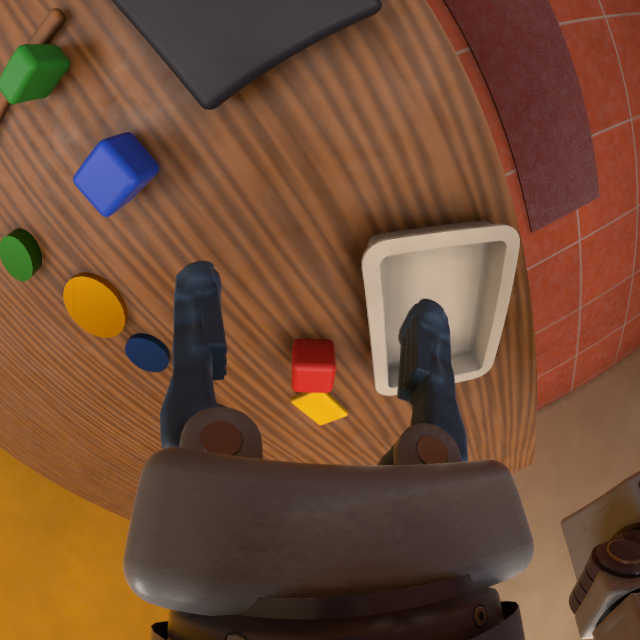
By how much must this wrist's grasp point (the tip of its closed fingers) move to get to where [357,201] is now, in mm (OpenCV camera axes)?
(37, -105, 162)

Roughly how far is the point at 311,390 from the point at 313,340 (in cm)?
6.1

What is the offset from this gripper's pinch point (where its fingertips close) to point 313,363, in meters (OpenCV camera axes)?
(-0.006, 0.057, 0.233)

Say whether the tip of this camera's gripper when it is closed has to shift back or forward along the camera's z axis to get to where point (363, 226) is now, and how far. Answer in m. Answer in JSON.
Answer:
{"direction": "forward", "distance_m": 0.179}

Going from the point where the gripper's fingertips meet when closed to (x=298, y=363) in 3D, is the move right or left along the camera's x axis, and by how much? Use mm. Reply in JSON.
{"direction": "left", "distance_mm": 23}

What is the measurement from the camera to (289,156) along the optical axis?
0.254 metres

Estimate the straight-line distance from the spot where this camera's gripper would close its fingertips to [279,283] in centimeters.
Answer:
22.4

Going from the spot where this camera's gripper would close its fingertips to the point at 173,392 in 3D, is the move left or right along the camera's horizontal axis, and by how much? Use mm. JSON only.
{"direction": "left", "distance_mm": 34}

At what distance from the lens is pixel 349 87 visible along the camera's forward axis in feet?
0.707

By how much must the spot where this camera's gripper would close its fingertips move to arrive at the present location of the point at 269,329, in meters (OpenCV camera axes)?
(-0.060, 0.019, 0.259)

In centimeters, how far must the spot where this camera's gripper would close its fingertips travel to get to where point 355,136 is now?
19.9

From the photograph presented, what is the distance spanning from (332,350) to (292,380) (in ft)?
0.196

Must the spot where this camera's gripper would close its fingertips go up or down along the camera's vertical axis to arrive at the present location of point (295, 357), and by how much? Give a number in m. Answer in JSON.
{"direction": "down", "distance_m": 0.051}

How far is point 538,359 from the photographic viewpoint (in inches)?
66.75

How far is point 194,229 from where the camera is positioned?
0.963 feet

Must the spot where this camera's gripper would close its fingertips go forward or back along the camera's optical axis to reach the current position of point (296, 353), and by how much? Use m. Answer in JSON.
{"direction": "forward", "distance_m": 0.244}

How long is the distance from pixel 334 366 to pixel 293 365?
0.047 meters

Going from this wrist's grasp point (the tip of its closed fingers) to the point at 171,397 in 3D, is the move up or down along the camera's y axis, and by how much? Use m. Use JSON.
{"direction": "down", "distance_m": 0.026}

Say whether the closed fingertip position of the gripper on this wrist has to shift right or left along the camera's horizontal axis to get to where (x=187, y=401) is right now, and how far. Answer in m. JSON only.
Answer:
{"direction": "left", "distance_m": 0.030}

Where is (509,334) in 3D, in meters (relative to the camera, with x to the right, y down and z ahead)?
(0.278, 0.021, 0.407)
